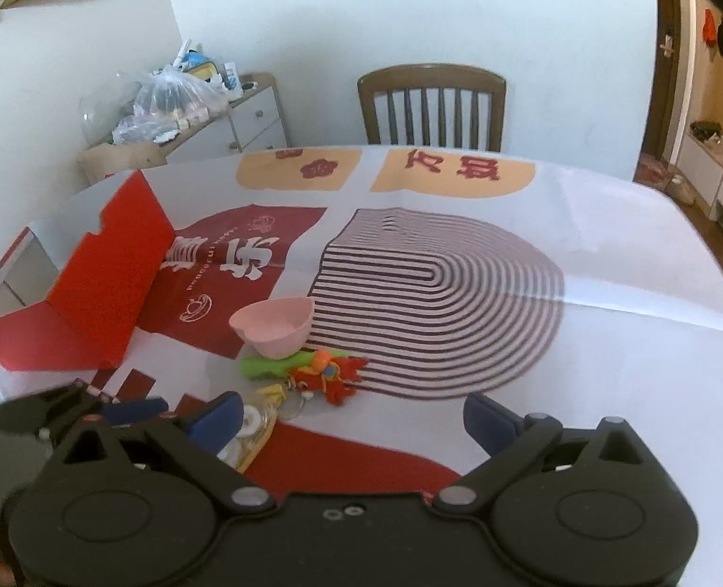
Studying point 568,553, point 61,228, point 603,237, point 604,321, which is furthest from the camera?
point 61,228

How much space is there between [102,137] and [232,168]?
54.6 cm

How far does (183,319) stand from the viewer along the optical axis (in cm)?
30.2

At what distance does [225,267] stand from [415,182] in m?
0.245

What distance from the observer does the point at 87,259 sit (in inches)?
9.78

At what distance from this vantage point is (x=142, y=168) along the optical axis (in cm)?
66.2

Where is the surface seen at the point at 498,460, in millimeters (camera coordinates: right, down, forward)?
(30, 35, 65)

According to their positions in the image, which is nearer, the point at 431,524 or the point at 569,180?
the point at 431,524

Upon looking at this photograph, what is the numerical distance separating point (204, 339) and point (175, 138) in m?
0.663

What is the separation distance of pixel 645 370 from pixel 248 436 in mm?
302

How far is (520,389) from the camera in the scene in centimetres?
21.8

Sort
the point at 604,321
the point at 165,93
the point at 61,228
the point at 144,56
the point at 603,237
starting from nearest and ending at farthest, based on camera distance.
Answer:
the point at 604,321
the point at 603,237
the point at 61,228
the point at 165,93
the point at 144,56

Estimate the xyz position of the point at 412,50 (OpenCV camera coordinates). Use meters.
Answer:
(0.155, -0.738, 0.873)

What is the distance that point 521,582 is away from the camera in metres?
0.033

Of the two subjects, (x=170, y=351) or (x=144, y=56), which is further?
(x=144, y=56)

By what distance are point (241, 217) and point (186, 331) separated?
7.08 inches

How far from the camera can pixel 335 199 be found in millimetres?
417

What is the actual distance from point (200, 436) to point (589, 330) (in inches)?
10.79

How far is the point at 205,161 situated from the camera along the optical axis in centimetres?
58.4

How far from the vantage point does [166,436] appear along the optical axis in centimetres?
7.0

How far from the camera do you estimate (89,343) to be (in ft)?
0.787

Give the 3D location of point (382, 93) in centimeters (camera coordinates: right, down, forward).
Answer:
(6.4, -61.0, 95.0)

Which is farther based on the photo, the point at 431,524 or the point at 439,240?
the point at 439,240
